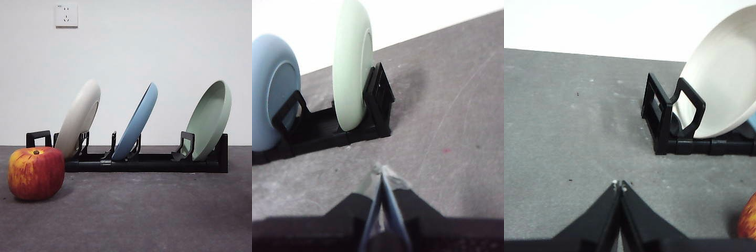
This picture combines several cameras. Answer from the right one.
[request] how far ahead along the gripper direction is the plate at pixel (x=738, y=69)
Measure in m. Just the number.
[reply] 0.283
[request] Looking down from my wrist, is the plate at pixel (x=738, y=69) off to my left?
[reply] no
